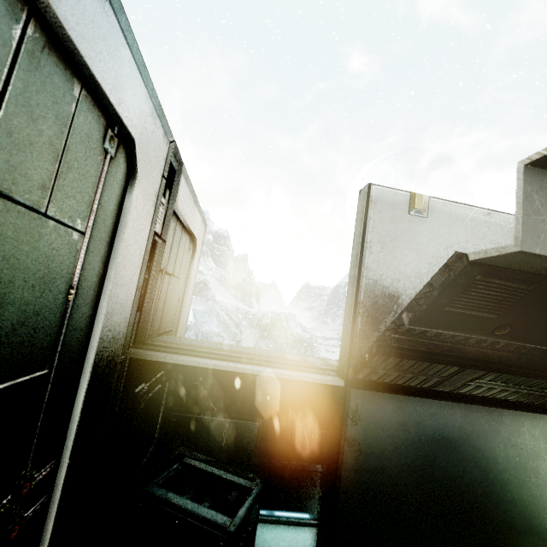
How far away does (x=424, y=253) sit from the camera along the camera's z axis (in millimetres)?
1861

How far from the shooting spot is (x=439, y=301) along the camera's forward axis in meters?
1.05

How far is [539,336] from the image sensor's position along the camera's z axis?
1181mm

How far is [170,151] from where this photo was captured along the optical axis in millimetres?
1690

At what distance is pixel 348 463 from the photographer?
5.37 feet

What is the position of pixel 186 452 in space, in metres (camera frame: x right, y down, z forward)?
(-0.99, 2.05, 3.13)

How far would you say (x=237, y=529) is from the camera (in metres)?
1.61

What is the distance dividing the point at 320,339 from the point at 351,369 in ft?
215

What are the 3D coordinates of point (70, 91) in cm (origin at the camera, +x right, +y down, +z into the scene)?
(-61, -55, 82)

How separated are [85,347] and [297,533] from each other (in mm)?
2292

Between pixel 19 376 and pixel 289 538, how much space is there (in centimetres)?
239

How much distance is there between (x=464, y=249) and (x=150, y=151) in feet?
6.80

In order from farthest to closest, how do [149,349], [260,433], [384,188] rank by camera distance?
[260,433] → [384,188] → [149,349]

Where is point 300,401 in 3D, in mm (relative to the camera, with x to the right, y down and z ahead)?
(301, 1426, 3053)

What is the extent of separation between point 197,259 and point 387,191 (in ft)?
7.18

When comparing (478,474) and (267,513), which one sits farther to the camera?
(267,513)

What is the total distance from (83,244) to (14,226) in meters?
0.31

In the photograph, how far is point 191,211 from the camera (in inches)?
98.5

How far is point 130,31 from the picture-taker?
103 cm

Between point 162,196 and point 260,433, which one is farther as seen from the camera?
point 260,433

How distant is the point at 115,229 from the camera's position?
4.07 ft

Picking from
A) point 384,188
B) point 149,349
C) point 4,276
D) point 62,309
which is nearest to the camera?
point 4,276

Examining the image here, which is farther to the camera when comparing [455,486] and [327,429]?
[327,429]
